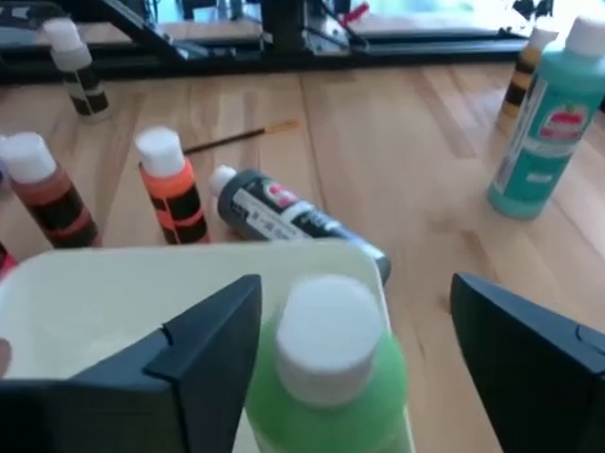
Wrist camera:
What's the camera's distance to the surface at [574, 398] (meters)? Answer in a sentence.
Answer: The range from the camera to the surface at [574, 398] is 0.062 meters.
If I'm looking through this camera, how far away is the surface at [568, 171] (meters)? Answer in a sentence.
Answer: Measured from the camera, the surface at [568, 171] is 0.398 meters away.
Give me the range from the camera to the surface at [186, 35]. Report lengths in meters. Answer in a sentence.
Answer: The picture puts the surface at [186, 35] at a depth of 0.623 meters.
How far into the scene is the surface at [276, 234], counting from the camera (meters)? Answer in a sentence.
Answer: The picture puts the surface at [276, 234] at a depth of 0.294 meters.
